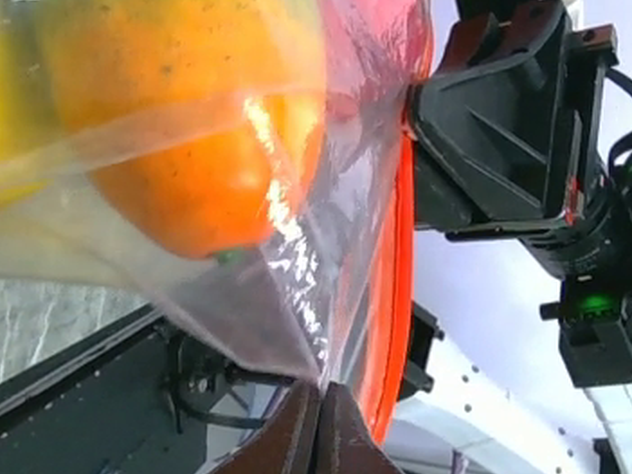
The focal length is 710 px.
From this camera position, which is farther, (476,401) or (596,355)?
(476,401)

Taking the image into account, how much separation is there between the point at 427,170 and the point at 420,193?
0.02m

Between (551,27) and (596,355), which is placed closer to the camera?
(551,27)

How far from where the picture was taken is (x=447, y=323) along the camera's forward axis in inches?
32.13

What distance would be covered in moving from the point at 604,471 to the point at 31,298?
0.46 m

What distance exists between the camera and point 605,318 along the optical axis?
1.214ft

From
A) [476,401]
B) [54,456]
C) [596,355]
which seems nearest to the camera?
[54,456]

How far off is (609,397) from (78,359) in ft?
1.05

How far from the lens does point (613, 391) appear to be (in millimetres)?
425

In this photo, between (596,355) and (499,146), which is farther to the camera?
(596,355)

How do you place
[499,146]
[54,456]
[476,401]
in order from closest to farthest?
[499,146], [54,456], [476,401]

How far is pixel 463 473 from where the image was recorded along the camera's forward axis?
0.79m

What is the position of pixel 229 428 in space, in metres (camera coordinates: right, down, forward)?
(-0.065, 0.144, 0.525)

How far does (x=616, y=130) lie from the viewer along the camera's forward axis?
71.7cm

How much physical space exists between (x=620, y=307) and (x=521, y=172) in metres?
0.14

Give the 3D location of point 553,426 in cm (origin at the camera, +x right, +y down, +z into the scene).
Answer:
(19.1, 15.1, 54.4)

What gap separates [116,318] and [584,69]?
272mm

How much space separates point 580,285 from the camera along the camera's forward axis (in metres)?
0.39

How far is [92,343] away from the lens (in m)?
0.38

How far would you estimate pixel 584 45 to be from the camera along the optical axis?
0.31 metres

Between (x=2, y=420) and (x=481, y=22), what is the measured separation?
10.92 inches

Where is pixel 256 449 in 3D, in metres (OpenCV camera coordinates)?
(-0.009, 0.031, 0.100)

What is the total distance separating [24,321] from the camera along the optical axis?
321mm
